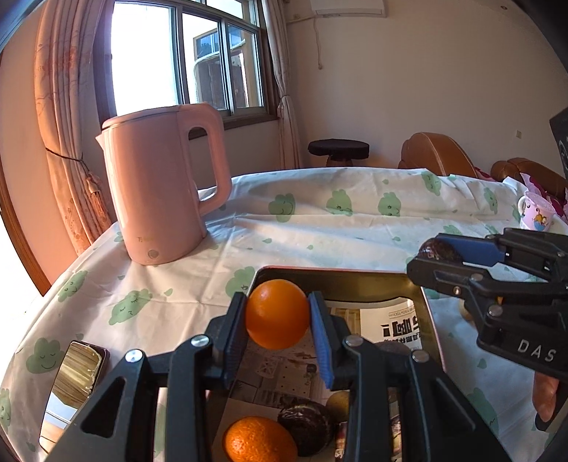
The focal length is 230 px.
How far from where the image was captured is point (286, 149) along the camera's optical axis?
227.8cm

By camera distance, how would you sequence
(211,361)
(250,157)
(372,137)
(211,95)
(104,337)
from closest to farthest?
(211,361) < (104,337) < (211,95) < (250,157) < (372,137)

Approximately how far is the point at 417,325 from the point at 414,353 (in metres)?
0.13

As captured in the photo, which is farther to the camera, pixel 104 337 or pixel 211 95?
pixel 211 95

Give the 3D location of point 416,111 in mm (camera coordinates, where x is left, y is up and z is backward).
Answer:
(-1419, 1283, -1842)

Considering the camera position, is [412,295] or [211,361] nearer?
[211,361]

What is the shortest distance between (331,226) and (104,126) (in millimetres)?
359

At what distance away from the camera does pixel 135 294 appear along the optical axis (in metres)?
0.23

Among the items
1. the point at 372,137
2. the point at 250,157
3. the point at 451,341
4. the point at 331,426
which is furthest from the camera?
the point at 372,137

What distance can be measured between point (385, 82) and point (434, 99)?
0.57 metres

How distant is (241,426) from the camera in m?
0.09

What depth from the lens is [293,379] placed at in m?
0.15

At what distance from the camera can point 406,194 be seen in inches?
14.44

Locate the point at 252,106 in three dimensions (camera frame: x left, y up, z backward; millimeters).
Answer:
(301, 1228, -1944)

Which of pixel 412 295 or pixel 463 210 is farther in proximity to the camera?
pixel 463 210

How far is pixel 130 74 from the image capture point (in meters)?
0.74

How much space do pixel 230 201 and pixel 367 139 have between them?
7.589 ft

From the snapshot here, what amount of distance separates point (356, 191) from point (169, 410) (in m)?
0.39

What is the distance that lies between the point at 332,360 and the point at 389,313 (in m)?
0.15

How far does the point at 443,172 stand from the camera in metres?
1.03

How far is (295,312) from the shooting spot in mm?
104

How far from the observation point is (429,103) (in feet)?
5.67

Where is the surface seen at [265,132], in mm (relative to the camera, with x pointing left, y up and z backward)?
(173, 936, -1976)
